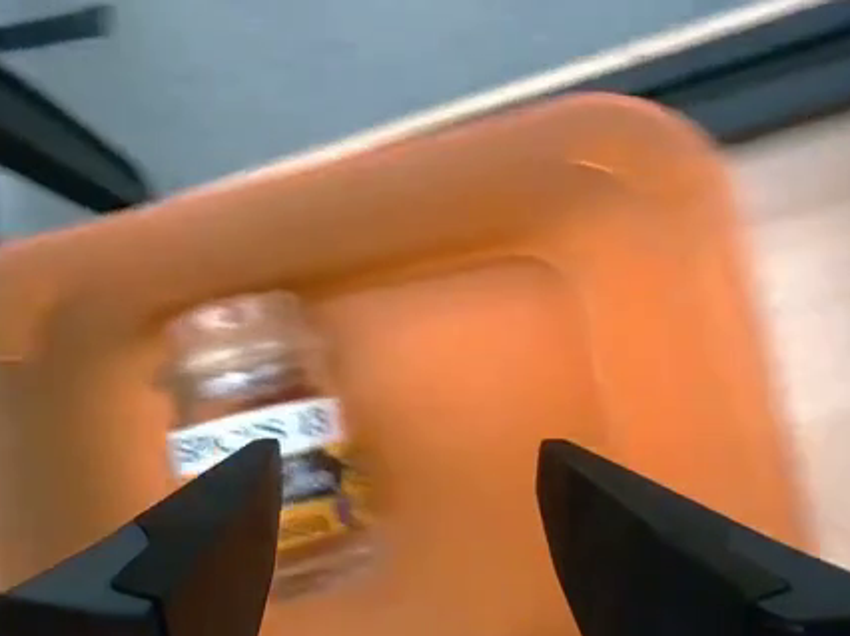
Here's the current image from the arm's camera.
Is the spice jar seen at (250, 385) more or less of a hazard to an arm working on the left side of the view than to one on the right? Return JSON. Answer: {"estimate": "more"}
Is less or more of the spice jar seen at (250, 385) found on the photo's left half than on its right half? Return JSON. Answer: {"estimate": "more"}
